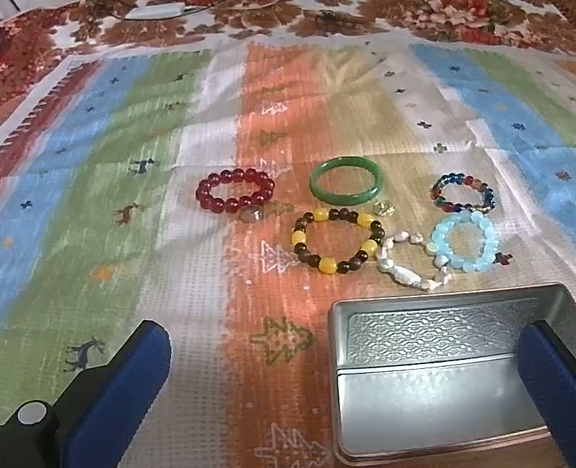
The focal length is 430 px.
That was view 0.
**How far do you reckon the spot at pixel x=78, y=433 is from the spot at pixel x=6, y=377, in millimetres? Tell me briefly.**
Straight line: 258 mm.

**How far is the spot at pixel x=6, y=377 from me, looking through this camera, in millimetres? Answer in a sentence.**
I'd estimate 252 mm.

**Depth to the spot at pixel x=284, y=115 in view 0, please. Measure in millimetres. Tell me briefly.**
539 mm or so.

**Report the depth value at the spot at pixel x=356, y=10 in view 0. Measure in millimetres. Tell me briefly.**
Roughly 892 mm from the viewpoint.

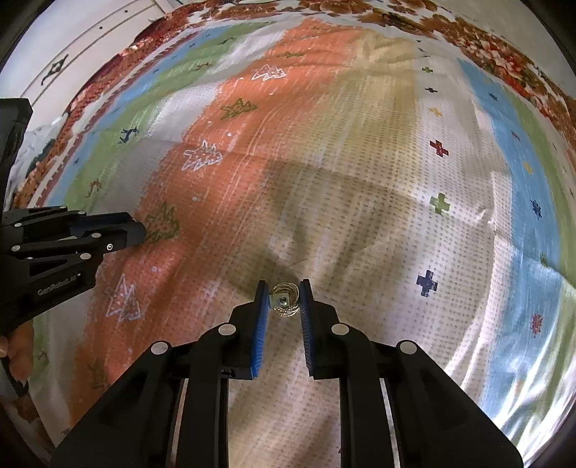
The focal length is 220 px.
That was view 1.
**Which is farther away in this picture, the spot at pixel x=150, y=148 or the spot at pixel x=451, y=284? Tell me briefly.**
The spot at pixel x=150, y=148.

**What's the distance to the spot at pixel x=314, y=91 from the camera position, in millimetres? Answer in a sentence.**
It's about 188 mm away.

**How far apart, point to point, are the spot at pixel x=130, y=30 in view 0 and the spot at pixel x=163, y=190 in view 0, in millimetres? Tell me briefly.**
650 mm

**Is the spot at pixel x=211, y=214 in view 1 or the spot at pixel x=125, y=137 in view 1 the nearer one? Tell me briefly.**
the spot at pixel x=211, y=214 in view 1

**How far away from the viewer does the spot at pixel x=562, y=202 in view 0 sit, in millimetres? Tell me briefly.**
Estimated at 392 mm.

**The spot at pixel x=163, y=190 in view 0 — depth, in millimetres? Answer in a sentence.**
I'd estimate 421 mm.

